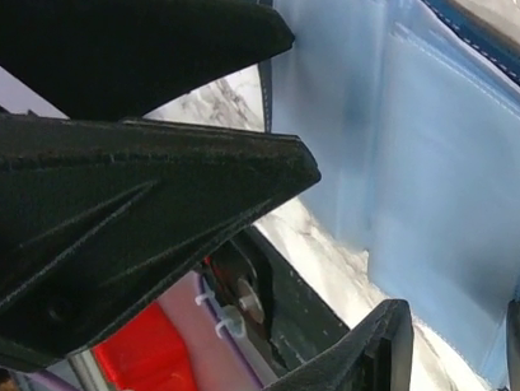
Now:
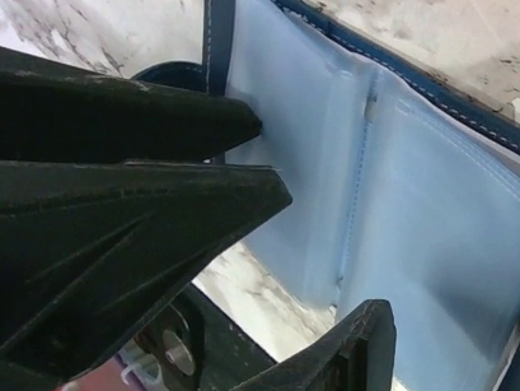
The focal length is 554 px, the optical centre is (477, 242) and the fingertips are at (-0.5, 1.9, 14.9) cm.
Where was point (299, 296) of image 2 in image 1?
[335, 236]
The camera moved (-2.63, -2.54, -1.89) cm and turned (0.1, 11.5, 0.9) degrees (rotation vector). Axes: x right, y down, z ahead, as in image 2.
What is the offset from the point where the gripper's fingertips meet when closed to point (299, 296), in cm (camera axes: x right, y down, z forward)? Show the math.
Match in image 1: (335, 236)
Lens distortion: small
With the camera's turn undone = (335, 236) rotated by (-0.1, -11.5, -0.9) degrees = (208, 240)
Parallax in x = 208 - 299 = -91 px
Pixels from centre = 208 - 477 = -269 px
Depth = (focal length * move right - pixels from centre * move ahead) / parallax = (554 * (-2.63) - (-269) * (-1.89)) / (-91) = (-1457.02 - 508.41) / (-91) = -1965.43 / (-91) = 21.6 cm
Right of the camera = (x - centre x) * depth / focal length = (299 - 477) * 21.6 / 554 = -6.9 cm
Down from the camera = (y - centre y) * depth / focal length = (296 - 242) * 21.6 / 554 = 2.1 cm
From the fingertips = (right, down, depth) - fingertips = (-6.9, 2.1, 21.6) - (-0.5, 1.9, 14.9) = (-6.4, 0.2, 6.7) cm
Between the fingers? no
